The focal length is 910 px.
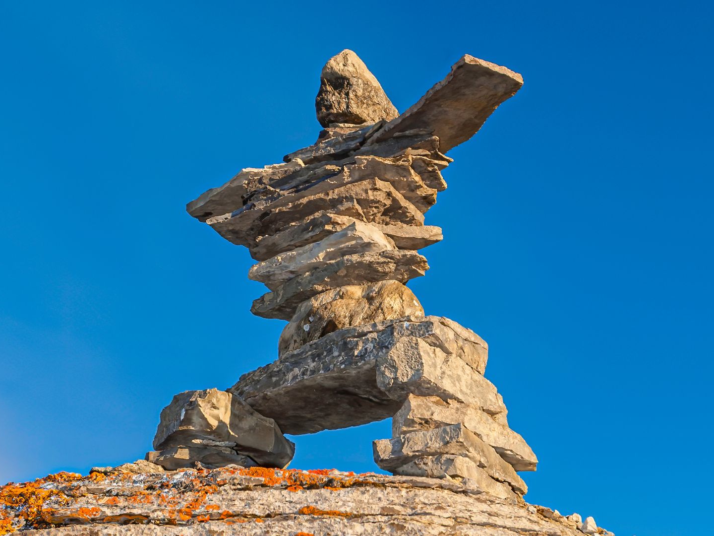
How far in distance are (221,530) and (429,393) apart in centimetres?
372

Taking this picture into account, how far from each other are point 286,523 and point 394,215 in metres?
7.37

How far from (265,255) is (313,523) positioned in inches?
290

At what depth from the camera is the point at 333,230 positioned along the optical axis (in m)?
14.4

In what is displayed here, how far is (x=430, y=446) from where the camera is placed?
10567mm

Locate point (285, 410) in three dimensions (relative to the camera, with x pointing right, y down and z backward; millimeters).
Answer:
(-1050, 2089, -13325)

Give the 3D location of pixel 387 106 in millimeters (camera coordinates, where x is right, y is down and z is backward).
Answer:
(583, -3093, -17516)

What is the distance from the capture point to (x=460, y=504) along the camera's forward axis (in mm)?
9412

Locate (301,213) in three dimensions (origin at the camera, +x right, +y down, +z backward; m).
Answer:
(-0.92, -0.90, -15.11)

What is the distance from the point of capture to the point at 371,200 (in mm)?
14754

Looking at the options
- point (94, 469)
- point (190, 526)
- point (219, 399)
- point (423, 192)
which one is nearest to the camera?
point (190, 526)

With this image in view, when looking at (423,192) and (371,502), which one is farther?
(423,192)

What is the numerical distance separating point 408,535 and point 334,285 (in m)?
5.92

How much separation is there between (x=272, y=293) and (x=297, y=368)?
7.58 ft

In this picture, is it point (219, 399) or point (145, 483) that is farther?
point (219, 399)

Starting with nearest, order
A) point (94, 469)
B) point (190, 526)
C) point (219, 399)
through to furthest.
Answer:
point (190, 526) < point (94, 469) < point (219, 399)

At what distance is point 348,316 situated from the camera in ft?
43.6

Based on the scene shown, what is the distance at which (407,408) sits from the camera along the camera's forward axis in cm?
1121

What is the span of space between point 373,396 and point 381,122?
16.7ft

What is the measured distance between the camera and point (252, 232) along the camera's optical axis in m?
15.6

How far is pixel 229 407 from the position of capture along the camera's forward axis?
12.8 m

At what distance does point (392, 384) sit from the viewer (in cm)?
1152
